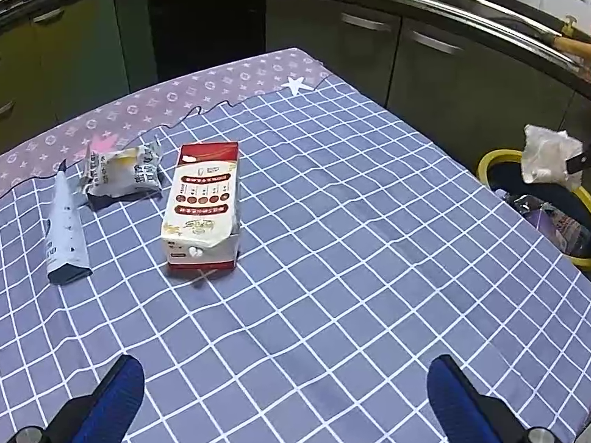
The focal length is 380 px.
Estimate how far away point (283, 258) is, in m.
0.282
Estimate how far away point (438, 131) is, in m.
0.801
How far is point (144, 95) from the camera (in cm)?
40.1
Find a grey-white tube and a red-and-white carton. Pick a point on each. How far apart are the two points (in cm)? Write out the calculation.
Grey-white tube: at (66, 236), depth: about 26.1 cm
Red-and-white carton: at (203, 211), depth: about 26.7 cm
Difference in the image plane: about 11.5 cm
Depth difference = 26.7 - 26.1 = 0.6 cm
Straight-line distance = sqrt(difference in the image plane^2 + depth difference^2) = sqrt(11.5^2 + 0.6^2) = 11.5 cm
